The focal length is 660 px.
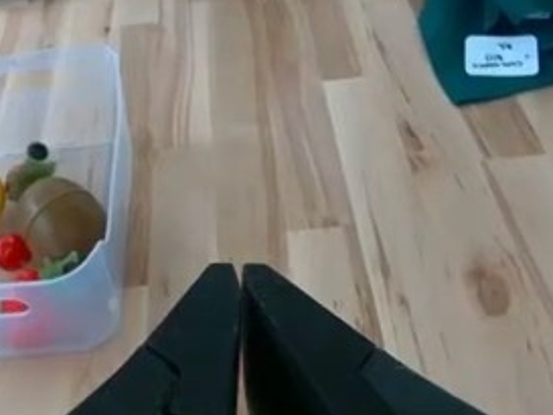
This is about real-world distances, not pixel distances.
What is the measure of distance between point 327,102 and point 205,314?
1.444ft

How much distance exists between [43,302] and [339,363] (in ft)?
0.97

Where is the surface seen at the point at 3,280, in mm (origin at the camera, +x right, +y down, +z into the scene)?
(-178, 48, 409)

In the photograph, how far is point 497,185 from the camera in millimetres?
446

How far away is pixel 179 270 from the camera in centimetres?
41.5

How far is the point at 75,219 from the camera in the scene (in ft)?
1.28

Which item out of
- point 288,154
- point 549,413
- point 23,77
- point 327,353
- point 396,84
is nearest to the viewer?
point 327,353

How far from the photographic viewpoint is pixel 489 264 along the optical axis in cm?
40.7

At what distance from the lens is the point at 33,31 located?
1.982 feet

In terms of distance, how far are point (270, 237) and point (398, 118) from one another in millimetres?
142

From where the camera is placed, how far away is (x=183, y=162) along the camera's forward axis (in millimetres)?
478

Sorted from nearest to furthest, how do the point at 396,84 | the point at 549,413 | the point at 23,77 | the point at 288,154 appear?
the point at 549,413, the point at 288,154, the point at 396,84, the point at 23,77

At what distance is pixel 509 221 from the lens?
0.43m

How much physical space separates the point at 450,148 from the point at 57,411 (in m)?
0.31

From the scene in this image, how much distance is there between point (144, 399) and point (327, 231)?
370 mm

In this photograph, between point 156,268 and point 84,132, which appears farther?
point 84,132

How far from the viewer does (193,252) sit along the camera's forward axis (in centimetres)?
42.4

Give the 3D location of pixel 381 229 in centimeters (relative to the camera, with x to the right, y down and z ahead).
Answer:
(6.4, 1.4, 42.7)

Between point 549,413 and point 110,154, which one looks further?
point 110,154

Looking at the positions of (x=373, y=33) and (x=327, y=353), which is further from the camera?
(x=373, y=33)

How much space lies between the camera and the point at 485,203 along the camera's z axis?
1.437 ft

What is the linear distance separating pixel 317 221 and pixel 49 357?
187mm

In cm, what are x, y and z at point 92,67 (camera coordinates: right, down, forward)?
(-16.2, -12.2, 55.6)
